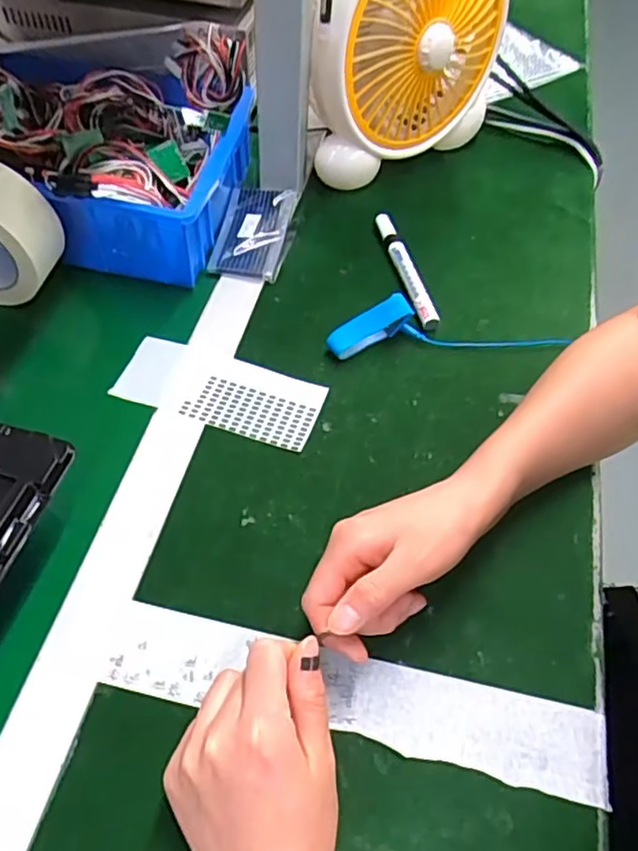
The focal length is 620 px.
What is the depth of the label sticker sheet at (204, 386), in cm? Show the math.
Opposite edges: (127, 364), (315, 423)
Actual size parallel to the image plane ≈ 15.8 cm
Size in pixels = √((315 − 127)² + (423 − 364)²) = 197 px
Depth = focal length × actual size ÷ size in pixels = 620 × 15.8 ÷ 197 = 49.7 cm
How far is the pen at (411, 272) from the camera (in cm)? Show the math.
Opposite edges: (379, 213), (434, 329)
Actual size parallel to the image plane ≈ 11.9 cm
Size in pixels = √((434 − 379)² + (329 − 213)²) = 128 px
Depth = focal length × actual size ÷ size in pixels = 620 × 11.9 ÷ 128 = 57.6 cm
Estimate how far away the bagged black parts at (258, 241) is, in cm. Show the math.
Opposite edges: (260, 188), (245, 277)
Actual size parallel to the image plane ≈ 8.6 cm
Size in pixels = √((260 − 245)² + (277 − 188)²) = 90 px
Depth = focal length × actual size ÷ size in pixels = 620 × 8.6 ÷ 90 = 59.2 cm
